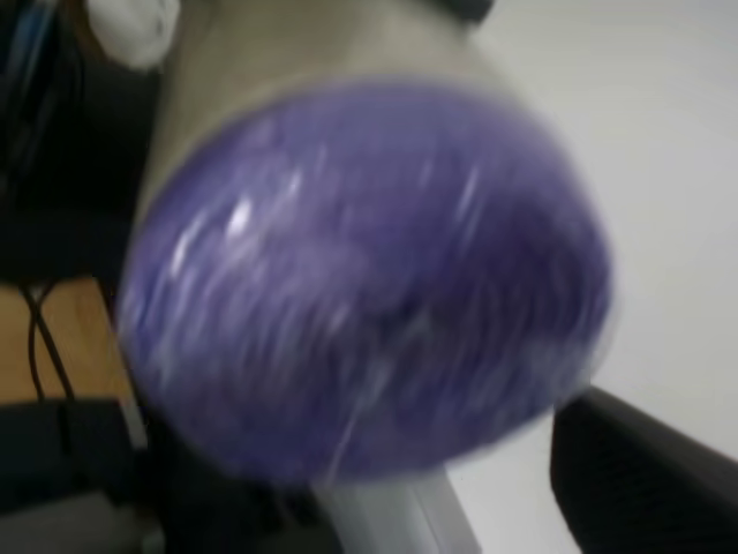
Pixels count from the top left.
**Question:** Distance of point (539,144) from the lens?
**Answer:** around 38.0 centimeters

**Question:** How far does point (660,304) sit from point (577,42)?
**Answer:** around 14.4 centimeters

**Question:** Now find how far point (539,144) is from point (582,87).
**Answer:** around 3.6 centimeters

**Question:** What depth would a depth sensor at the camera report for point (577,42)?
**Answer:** around 37.6 centimeters

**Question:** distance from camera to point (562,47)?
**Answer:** around 38.0 centimeters

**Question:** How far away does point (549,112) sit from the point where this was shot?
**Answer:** around 38.3 centimeters

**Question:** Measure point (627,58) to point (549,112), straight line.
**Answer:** around 4.6 centimeters

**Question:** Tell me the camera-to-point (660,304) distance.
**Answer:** around 34.8 centimeters

